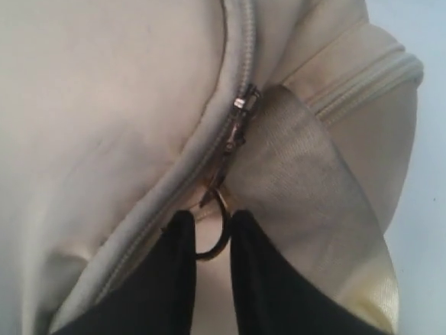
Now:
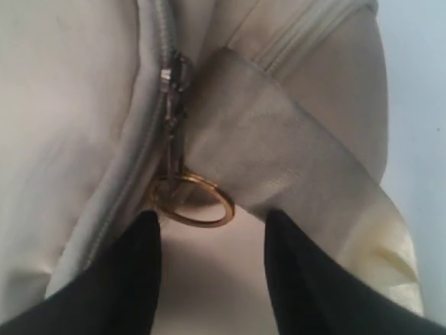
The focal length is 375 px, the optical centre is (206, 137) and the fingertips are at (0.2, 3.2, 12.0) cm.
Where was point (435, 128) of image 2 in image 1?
[433, 197]
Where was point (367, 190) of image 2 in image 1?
[374, 243]
